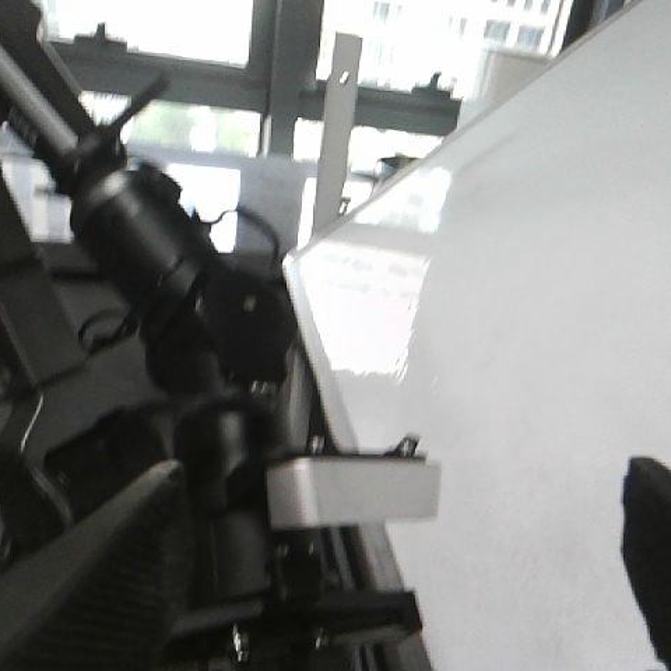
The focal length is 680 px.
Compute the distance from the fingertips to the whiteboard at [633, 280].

About 43.0 cm.

